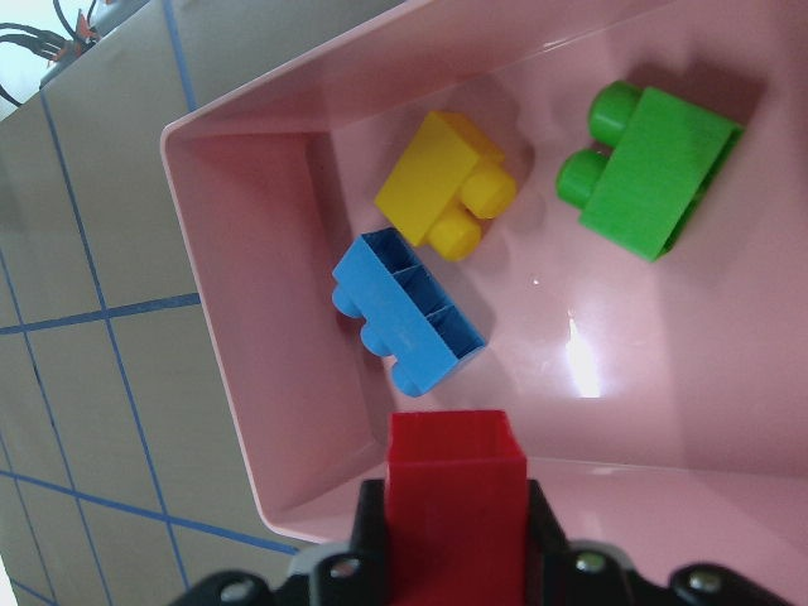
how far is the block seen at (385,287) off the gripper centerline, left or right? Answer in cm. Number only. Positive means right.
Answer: -2.5
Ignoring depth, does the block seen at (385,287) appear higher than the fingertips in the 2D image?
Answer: yes
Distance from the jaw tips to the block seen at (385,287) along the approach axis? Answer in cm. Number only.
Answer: 18.7
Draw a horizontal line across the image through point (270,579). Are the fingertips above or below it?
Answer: above
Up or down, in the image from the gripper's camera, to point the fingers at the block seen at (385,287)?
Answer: up
